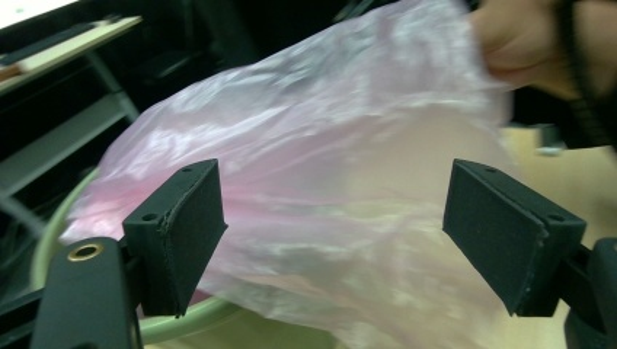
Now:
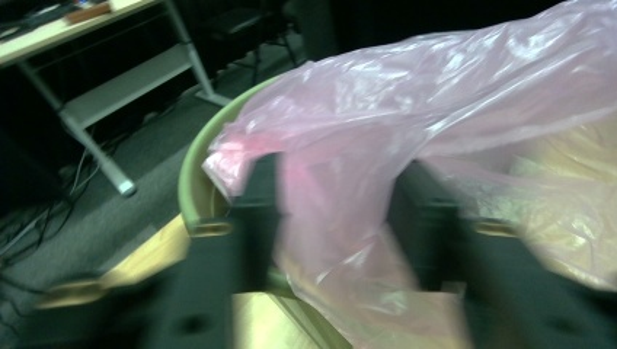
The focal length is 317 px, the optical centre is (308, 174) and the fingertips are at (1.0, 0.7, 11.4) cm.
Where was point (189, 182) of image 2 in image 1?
[45, 256]
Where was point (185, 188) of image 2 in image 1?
[40, 261]
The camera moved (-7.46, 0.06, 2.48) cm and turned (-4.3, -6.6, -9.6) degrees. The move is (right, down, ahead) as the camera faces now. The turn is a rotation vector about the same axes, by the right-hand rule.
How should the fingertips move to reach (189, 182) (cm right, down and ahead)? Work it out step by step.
In image 1: (45, 256)
Lens distortion: small
Without the rotation = (45, 256) rotated by (4.3, 6.6, 9.6) degrees = (97, 188)
Parallax in x = 97 - 189 = -92 px
Pixels from centre = 97 - 308 = -211 px
Depth = (focal length * move right - pixels from centre * move ahead) / parallax = (317 * (-7.46) - (-211) * 2.48) / (-92) = (-2364.82 - (-523.28)) / (-92) = -1841.54 / (-92) = 20.0 cm
Right of the camera = (x - centre x) * depth / focal length = (189 - 308) * 20.0 / 317 = -7.5 cm
Down from the camera = (y - centre y) * depth / focal length = (182 - 174) * 20.0 / 317 = 0.5 cm
From the fingertips = (right, down, depth) - fingertips = (-7.5, 0.5, 20.0) - (1.0, 0.7, 11.4) = (-8.5, -0.2, 8.6) cm
Is that point where the fingertips would close? no
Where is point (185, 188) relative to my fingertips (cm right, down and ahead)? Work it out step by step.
In image 1: (40, 261)
Lens distortion: small
Without the rotation = (40, 261) rotated by (4.3, 6.6, 9.6) degrees = (92, 191)
Parallax in x = 92 - 185 = -93 px
Pixels from centre = 92 - 308 = -216 px
Depth = (focal length * move right - pixels from centre * move ahead) / parallax = (317 * (-7.46) - (-216) * 2.48) / (-93) = (-2364.82 - (-535.68)) / (-93) = -1829.14 / (-93) = 19.7 cm
Right of the camera = (x - centre x) * depth / focal length = (185 - 308) * 19.7 / 317 = -7.6 cm
Down from the camera = (y - centre y) * depth / focal length = (188 - 174) * 19.7 / 317 = 0.9 cm
From the fingertips = (right, down, depth) - fingertips = (-7.6, 0.9, 19.7) - (1.0, 0.7, 11.4) = (-8.6, 0.2, 8.3) cm
Is that point where the fingertips would close? no
